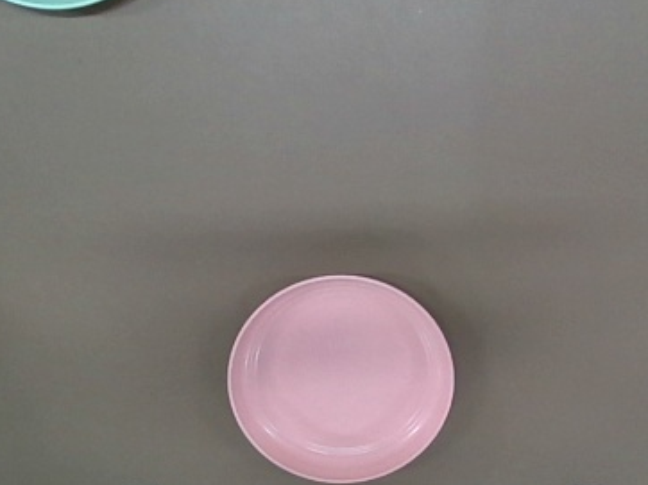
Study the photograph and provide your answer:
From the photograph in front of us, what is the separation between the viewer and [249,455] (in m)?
0.666

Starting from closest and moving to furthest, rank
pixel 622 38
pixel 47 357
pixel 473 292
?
1. pixel 622 38
2. pixel 473 292
3. pixel 47 357

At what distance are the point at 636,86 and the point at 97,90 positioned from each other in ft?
1.465

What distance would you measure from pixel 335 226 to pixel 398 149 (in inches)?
3.38

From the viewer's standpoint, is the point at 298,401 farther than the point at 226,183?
Yes

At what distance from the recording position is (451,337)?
62.4cm

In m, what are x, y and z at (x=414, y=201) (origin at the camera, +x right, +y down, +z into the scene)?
(0.078, -0.036, 0.595)

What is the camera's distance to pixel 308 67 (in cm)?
57.3

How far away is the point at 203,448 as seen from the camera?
2.190 ft

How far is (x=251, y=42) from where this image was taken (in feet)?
1.876

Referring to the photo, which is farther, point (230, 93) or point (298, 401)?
point (298, 401)

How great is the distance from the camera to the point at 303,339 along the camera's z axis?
62.9cm

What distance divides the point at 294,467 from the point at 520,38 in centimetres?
42.7

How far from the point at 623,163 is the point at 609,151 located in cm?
1.7

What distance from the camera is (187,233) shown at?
2.021 ft

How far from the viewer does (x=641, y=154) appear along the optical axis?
22.43 inches

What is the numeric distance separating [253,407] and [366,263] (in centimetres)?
16.5

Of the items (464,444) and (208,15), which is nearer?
(208,15)

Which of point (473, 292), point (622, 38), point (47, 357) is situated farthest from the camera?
point (47, 357)

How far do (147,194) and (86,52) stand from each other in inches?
4.80

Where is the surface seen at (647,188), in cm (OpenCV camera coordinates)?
(28.2, -4.7, 57.7)

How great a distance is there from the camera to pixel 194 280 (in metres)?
0.627

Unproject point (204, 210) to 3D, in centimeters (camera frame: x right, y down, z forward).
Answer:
(-10.0, -2.8, 61.0)
